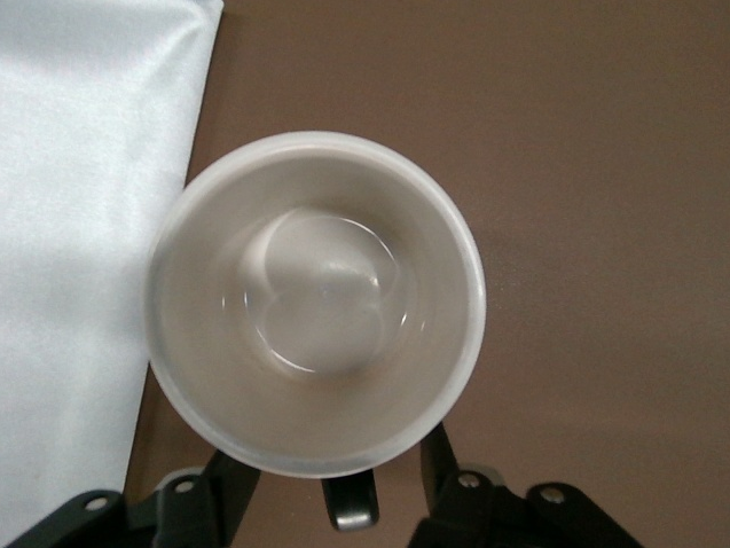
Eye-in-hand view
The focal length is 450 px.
> Need depth of the spot at (632, 500) from the camera. In cm, please.
The photo places the spot at (632, 500) at a depth of 20.9 cm.
> Which is farther from the spot the photo was taken from, the spot at (253, 381) or the white mug at pixel (315, 303)?
Given the spot at (253, 381) and the white mug at pixel (315, 303), the farther one from the lens is the white mug at pixel (315, 303).
> Let me know the depth of the spot at (152, 345). In cm, please.
From the viewpoint of this photo, the spot at (152, 345) is 12.0 cm away.
> Taking the spot at (436, 507) as the closer one, how much farther is the spot at (39, 232)? In cm, please.
From the camera, the spot at (39, 232) is more distant than the spot at (436, 507) by 9.9 cm.
> Give me the depth of the spot at (657, 227). In cm, please.
The spot at (657, 227) has a depth from the camera of 21.2 cm.
> What distance is there between the white mug at pixel (315, 303) and the spot at (625, 329)? In cm, please.
The estimated distance from the spot at (625, 329) to the white mug at pixel (315, 303) is 14.8 cm.
> Need depth of the spot at (625, 329) from the camera. In cm, please.
The spot at (625, 329) appears at a camera distance of 21.0 cm.
